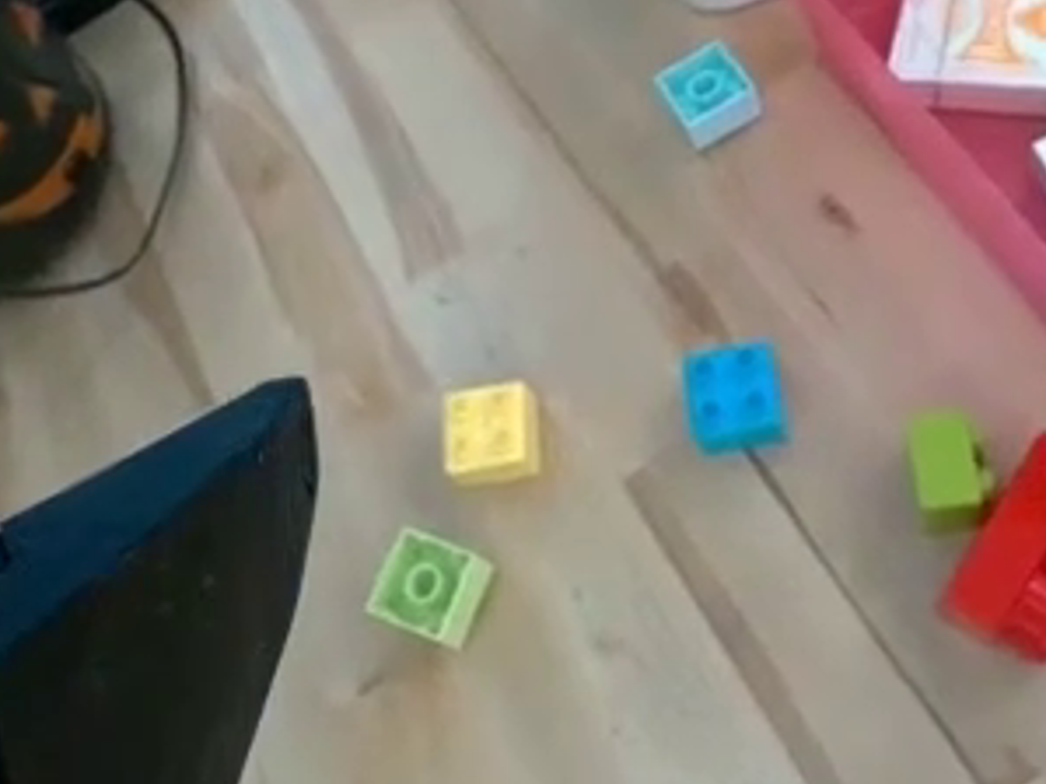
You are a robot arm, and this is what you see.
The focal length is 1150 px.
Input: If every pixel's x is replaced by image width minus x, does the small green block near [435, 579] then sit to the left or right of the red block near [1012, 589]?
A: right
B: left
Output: A: right
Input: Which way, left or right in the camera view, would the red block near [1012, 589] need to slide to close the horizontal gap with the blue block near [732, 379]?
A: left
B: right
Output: A: left
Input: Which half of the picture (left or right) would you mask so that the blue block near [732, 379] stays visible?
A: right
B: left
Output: B: left
